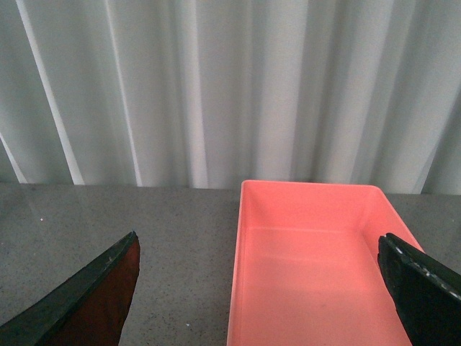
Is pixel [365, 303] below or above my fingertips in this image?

below

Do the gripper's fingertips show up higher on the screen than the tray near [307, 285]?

yes

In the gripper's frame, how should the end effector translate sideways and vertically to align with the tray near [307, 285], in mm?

right 111 millimeters, then down 299 millimeters

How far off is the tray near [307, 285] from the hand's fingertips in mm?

around 390 millimeters

